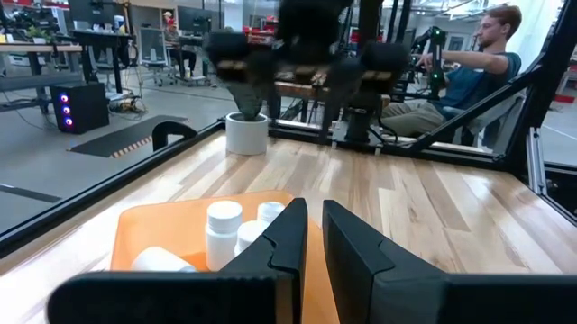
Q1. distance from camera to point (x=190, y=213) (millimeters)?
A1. 337 millimeters

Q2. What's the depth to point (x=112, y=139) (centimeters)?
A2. 272.9 centimeters

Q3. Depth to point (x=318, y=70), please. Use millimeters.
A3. 260 millimeters

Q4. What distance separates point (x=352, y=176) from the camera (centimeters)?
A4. 55.6 centimeters

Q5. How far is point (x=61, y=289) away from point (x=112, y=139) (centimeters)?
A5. 317.1 centimeters

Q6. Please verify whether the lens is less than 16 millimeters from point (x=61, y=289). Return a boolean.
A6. false

